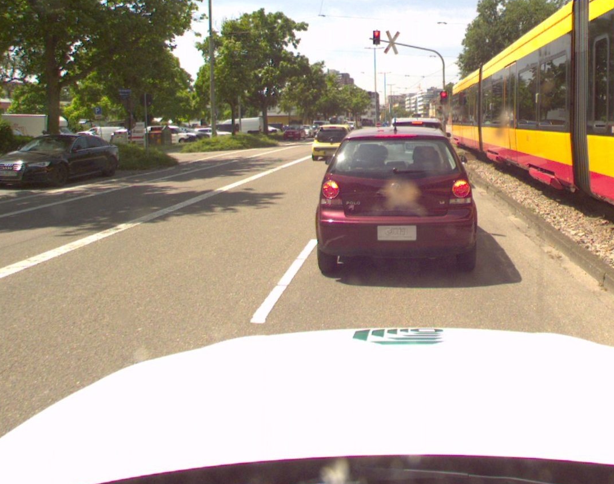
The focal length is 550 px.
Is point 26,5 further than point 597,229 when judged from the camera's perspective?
Yes

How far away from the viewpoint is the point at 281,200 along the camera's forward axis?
1133 cm

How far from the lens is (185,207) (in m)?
10.6

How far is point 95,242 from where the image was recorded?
7.76 metres

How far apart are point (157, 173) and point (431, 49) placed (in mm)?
16040

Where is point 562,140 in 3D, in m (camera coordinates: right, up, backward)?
(4.30, 1.61, -8.67)

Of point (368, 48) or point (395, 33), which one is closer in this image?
point (395, 33)

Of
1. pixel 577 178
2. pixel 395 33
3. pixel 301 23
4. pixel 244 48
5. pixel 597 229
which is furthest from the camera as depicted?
pixel 301 23

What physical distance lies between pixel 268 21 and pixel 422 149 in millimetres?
46466

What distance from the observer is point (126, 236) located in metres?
8.13

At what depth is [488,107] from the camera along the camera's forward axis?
1628cm

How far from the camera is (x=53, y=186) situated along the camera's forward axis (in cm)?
1690

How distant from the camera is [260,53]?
41674 mm

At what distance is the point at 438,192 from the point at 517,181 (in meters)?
8.94

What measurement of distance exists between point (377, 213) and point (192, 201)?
6.76 meters

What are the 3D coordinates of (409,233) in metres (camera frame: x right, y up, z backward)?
(0.98, 0.08, -5.23)

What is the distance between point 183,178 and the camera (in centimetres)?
1712

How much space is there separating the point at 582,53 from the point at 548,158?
2.50 m

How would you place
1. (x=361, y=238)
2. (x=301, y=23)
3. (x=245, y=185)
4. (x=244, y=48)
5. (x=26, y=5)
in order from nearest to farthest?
(x=361, y=238) < (x=245, y=185) < (x=26, y=5) < (x=244, y=48) < (x=301, y=23)

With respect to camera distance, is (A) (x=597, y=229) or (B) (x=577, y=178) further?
(B) (x=577, y=178)

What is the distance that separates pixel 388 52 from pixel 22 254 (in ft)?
80.1

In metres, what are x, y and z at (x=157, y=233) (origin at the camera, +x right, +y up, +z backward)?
(-2.02, 0.17, -8.32)

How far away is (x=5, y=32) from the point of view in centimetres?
1970
